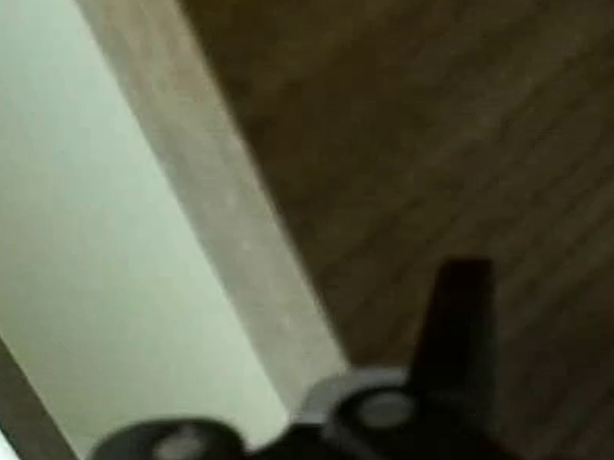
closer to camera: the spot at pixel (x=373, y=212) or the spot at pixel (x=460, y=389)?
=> The spot at pixel (x=460, y=389)
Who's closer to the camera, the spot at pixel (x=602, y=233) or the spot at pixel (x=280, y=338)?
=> The spot at pixel (x=280, y=338)
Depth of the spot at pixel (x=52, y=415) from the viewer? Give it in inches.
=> 10.6 inches
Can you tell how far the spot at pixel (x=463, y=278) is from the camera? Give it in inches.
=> 5.8 inches
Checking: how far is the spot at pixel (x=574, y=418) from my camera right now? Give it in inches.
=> 7.8 inches
